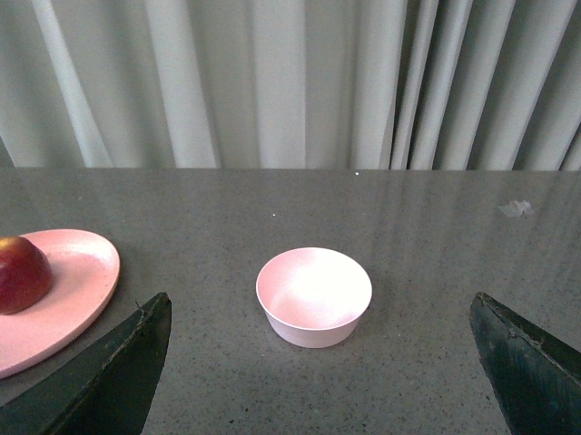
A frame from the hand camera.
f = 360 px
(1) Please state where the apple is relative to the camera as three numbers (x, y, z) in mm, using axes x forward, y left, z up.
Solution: (388, 288, -50)
